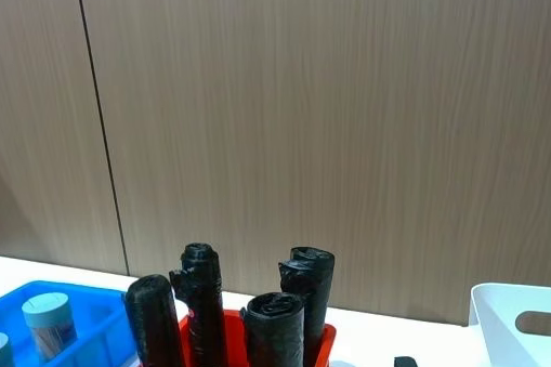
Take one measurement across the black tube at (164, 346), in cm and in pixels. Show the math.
Actual span ≈ 3.6 cm
Endpoints: (138, 350), (180, 344)
Span in pixels = sqrt((180 - 138)^2 + (350 - 344)^2) = 42 px
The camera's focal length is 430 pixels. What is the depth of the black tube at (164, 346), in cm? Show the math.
Depth = focal length * actual span / span in pixels = 430 * 3.6 / 42 = 36.9 cm
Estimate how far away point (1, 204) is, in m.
0.792
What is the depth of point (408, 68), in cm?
51.1
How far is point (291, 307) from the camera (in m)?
0.337
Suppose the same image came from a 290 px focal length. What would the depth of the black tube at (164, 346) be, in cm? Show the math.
Depth = focal length * actual span / span in pixels = 290 * 3.6 / 42 = 24.9 cm
